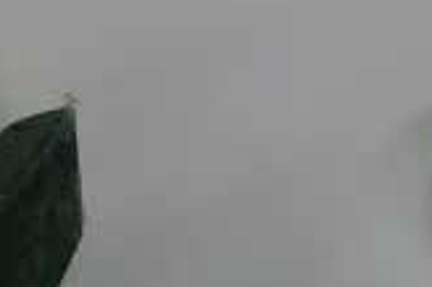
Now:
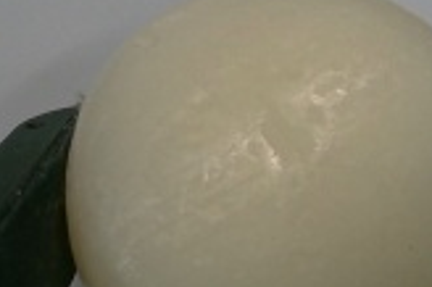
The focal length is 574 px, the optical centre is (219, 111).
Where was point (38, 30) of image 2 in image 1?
[349, 108]
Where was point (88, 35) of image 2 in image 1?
[380, 116]
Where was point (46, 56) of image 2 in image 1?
[356, 124]
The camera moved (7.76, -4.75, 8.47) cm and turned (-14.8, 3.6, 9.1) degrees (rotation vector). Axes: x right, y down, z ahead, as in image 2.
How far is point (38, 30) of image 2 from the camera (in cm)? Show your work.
In image 1: (349, 108)
Lens distortion: small
Corrected for the turn = (349, 108) rotated by (14.8, -3.6, -9.1) degrees = (302, -61)
Disparity in x = 302 − 38 = 264 px
Pixels from centre = 302 − 219 = 83 px
Depth = (focal length × move right − pixels from centre × move ahead) / disparity = (574 × 7.76 − 83 × 8.47) / 264 = (4454.24 − 703.01) / 264 = 3751.23 / 264 = 14.2 cm
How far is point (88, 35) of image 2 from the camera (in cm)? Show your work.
In image 1: (380, 116)
Lens distortion: small
Corrected for the turn = (380, 116) rotated by (14.8, -3.6, -9.1) degrees = (334, -57)
Disparity in x = 334 − 88 = 246 px
Pixels from centre = 334 − 219 = 115 px
Depth = (focal length × move right − pixels from centre × move ahead) / disparity = (574 × 7.76 − 115 × 8.47) / 246 = (4454.24 − 974.05) / 246 = 3480.19 / 246 = 14.1 cm
